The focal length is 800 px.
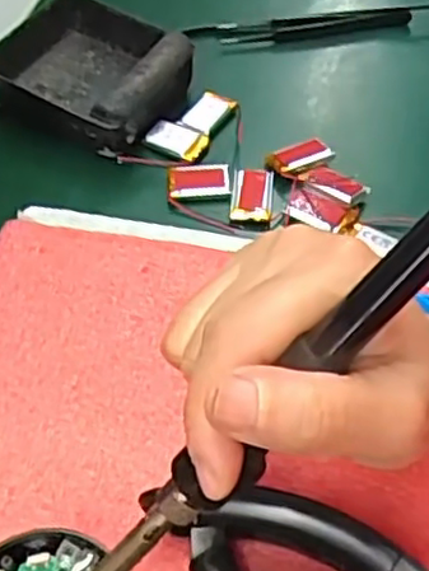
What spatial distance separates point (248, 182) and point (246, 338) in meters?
0.196

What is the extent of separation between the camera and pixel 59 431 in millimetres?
322

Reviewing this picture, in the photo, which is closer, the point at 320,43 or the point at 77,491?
the point at 77,491

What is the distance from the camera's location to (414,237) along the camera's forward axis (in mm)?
201

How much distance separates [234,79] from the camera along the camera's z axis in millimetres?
483

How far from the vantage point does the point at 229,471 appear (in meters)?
0.213

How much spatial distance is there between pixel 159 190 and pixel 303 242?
0.588 feet

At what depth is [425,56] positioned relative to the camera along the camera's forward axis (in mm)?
477

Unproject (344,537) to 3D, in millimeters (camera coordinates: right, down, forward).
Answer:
(43, 82, 271)

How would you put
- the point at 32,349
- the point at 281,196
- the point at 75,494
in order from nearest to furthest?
the point at 75,494
the point at 32,349
the point at 281,196

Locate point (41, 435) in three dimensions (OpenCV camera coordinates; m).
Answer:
(-0.067, 0.057, 0.321)

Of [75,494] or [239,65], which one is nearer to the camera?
[75,494]

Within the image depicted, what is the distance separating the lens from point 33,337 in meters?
0.347

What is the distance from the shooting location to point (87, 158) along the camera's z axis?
1.375ft

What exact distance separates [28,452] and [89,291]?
0.075 m

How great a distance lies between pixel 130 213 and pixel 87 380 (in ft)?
0.318

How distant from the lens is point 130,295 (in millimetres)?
357

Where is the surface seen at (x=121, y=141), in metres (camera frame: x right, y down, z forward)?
(-0.048, -0.074, 0.406)

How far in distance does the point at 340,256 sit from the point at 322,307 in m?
0.018

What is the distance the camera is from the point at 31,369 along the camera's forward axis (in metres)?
0.338

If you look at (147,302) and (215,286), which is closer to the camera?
(215,286)

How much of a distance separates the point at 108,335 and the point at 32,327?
1.31 inches

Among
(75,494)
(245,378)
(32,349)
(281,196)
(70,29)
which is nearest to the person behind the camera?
(245,378)
